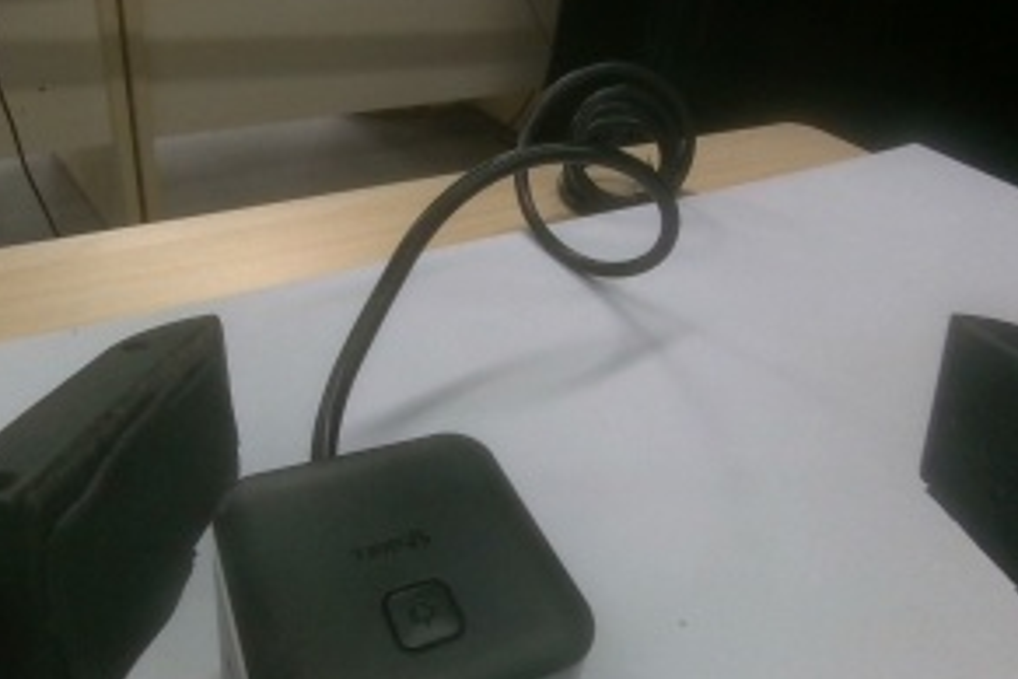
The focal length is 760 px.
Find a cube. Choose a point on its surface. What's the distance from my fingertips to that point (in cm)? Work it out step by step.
Where the fingertips would meet: at (565, 348), depth ~ 11.4 cm
Cube: at (400, 575), depth ~ 13.8 cm
Forward = object depth - fingertip depth = 13.8 - 11.4 = 2.4 cm
Right of the fingertips ~ -2.8 cm
Down from the fingertips ~ 4.3 cm
Total distance = sqrt(forward**2 + right**2 + down**2) = sqrt(2.4**2 + (-2.8)**2 + 4.3**2) = 5.7 cm
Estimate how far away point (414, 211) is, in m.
0.416
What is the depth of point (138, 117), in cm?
129.9
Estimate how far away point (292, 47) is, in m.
1.410
